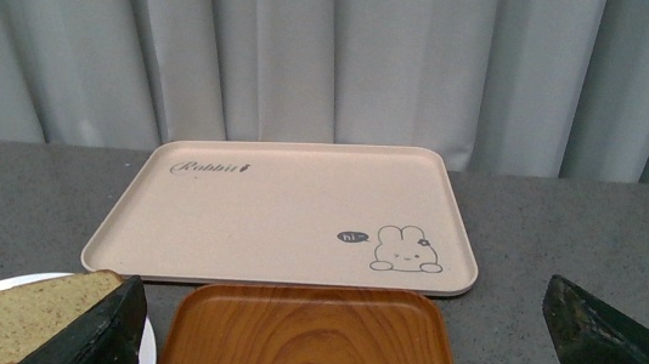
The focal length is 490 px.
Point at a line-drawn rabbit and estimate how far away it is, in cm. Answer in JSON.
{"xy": [405, 249], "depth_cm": 48.6}
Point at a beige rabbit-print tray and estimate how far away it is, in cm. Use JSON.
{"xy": [213, 210], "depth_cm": 55.1}
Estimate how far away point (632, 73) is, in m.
0.549
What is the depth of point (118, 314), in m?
0.088
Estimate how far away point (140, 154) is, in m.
0.670
